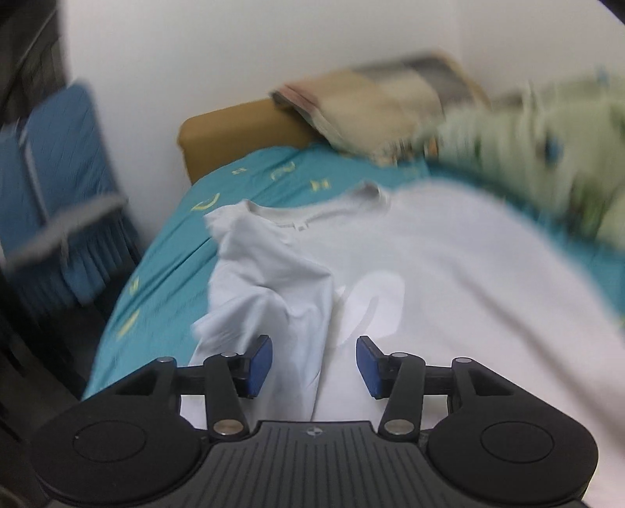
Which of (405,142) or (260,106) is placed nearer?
(405,142)

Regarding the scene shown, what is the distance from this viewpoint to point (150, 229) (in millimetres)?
1042

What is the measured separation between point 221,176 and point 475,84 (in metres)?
0.92

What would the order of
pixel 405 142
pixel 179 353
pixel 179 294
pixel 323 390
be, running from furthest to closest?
pixel 405 142, pixel 179 294, pixel 179 353, pixel 323 390

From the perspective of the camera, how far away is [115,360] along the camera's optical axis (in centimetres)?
23.8

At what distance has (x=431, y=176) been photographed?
0.54m

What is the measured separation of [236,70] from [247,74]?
44 millimetres

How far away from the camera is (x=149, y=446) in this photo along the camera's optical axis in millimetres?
46

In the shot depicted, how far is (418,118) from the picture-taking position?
689 mm

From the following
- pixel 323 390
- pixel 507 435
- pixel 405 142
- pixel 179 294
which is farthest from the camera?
pixel 405 142

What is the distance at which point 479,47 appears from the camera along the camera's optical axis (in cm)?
73.6

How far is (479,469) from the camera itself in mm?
40

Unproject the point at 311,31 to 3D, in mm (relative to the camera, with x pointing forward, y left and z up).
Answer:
(748, 12, 822)

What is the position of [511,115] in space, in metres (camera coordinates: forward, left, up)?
(0.381, -0.358, 0.282)

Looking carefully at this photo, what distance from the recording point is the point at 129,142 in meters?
0.84

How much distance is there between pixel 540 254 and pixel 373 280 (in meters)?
0.18

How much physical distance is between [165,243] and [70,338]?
986mm

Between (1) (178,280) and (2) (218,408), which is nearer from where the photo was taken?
(2) (218,408)

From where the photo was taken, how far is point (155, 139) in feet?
2.82

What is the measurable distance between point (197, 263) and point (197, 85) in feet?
2.63

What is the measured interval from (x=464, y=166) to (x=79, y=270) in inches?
39.07

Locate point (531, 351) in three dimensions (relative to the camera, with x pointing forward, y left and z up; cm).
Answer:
(16.9, -16.4, -6.2)

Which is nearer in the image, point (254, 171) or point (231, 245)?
point (231, 245)
